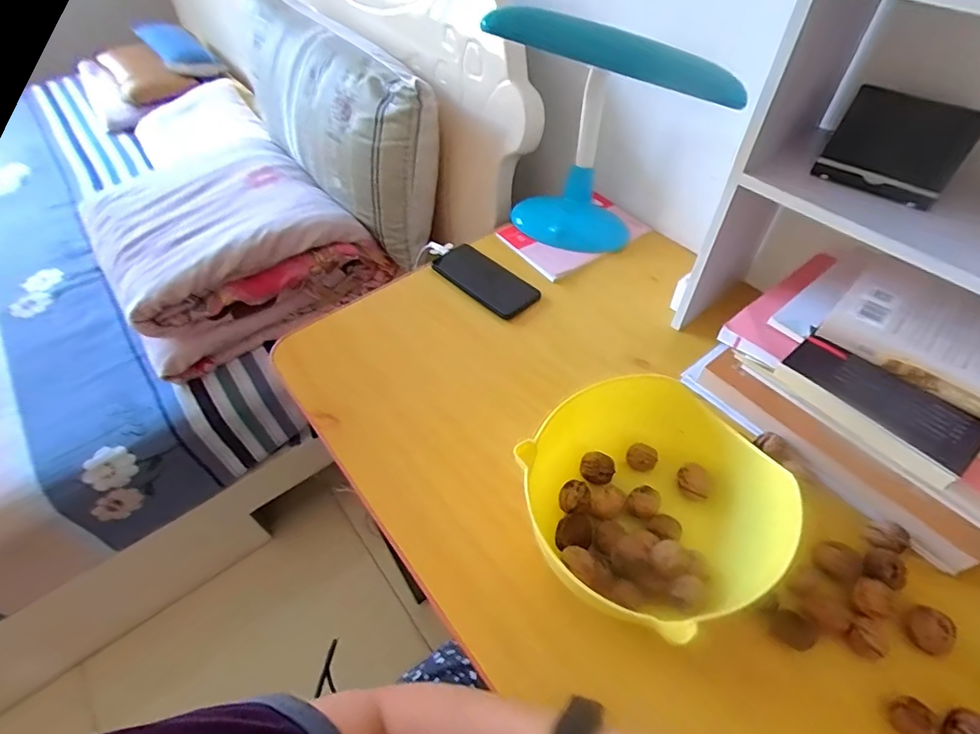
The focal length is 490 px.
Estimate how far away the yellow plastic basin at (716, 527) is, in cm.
46.2
